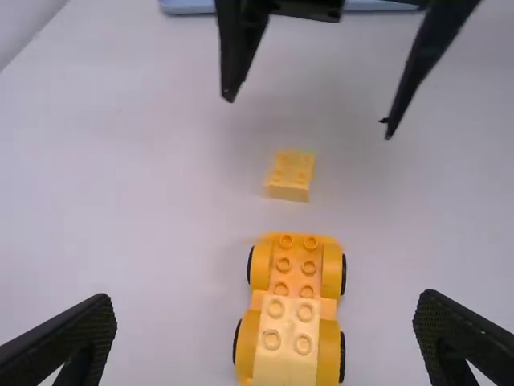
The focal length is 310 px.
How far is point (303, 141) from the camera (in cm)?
28.4
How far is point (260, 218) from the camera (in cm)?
24.6
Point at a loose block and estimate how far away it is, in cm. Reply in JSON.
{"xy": [290, 174], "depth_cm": 24.9}
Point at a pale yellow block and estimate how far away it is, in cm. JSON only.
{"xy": [287, 347], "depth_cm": 15.9}
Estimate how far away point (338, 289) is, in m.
0.186
